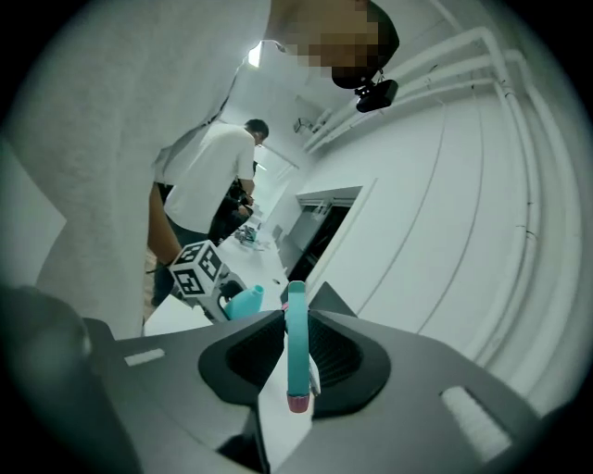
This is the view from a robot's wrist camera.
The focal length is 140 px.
What's the depth of the spot at pixel column 220, row 134 in this frame? Report lengths in feet. 2
What's the depth of the spot at pixel column 343, row 212 in this frame? Report lengths in feet. 6
What's the depth of the spot at pixel column 376, row 136 in this frame? Report lengths in feet. 4
What's the depth of the spot at pixel column 381, row 129 in this frame? Report lengths in feet. 4
What's the depth of the spot at pixel column 330, row 111 in this frame? Report lengths in feet. 6
